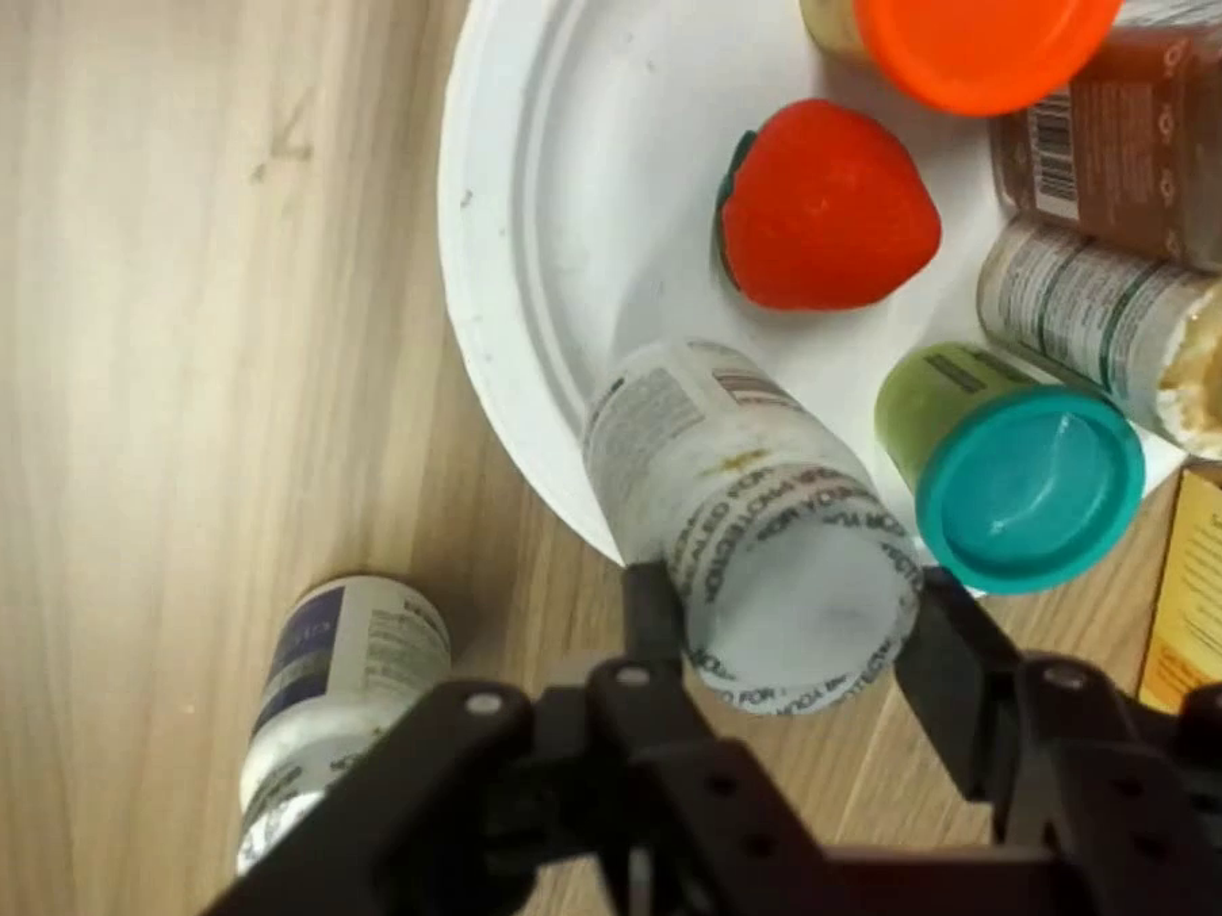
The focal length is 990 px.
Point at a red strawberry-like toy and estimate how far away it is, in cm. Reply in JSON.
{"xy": [830, 211], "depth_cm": 20.0}
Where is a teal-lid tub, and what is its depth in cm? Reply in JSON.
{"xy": [1026, 481], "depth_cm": 22.9}
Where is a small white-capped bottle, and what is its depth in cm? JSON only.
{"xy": [1148, 325], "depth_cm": 19.5}
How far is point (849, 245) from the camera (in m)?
0.20
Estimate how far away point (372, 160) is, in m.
0.23
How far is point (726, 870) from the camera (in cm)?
8.5
